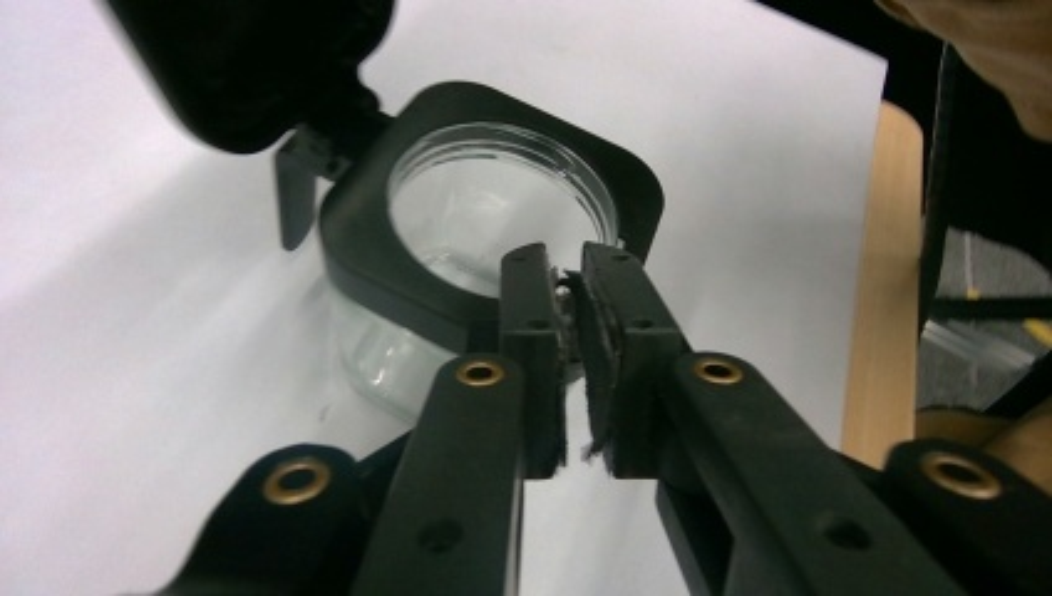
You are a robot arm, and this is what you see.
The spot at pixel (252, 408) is 0.00 m above the table.
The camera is 0.18 m above the table.
